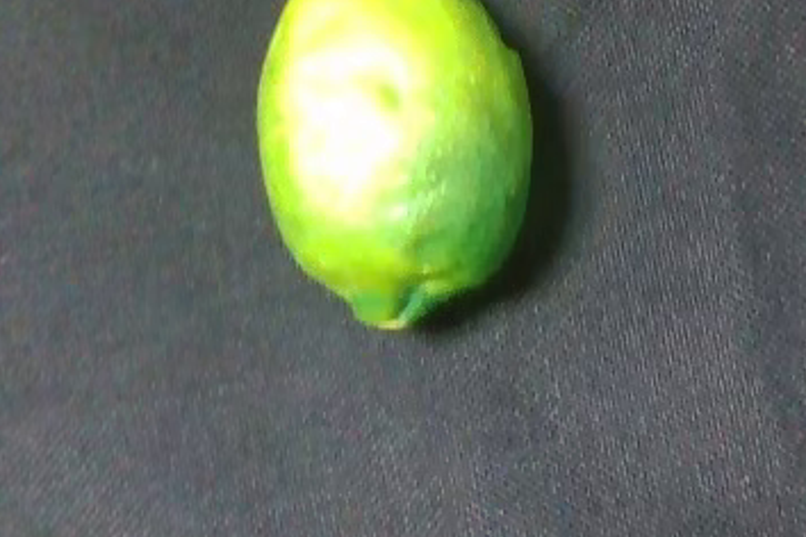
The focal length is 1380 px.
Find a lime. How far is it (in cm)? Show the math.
Position in the image: (395, 137)
Edge pixels: (258, 135), (531, 135)
Apparent size = 531 - 258 = 273 px
Real size ≈ 6.1 cm
Depth = focal length × real size / apparent size = 1380 × 6.1 / 273 = 30.8 cm
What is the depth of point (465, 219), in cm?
30.0
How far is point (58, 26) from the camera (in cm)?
36.1
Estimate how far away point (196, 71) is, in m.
0.358
